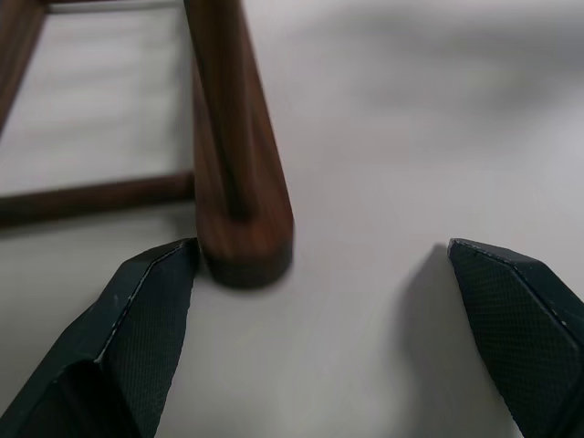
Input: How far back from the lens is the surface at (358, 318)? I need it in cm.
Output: Around 10.1 centimeters
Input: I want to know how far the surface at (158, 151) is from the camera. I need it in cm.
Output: Around 12.8 centimeters
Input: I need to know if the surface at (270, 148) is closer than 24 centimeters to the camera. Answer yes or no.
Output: Yes
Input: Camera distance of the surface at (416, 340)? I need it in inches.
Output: Around 3.8 inches
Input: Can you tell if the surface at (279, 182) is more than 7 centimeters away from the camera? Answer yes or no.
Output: Yes
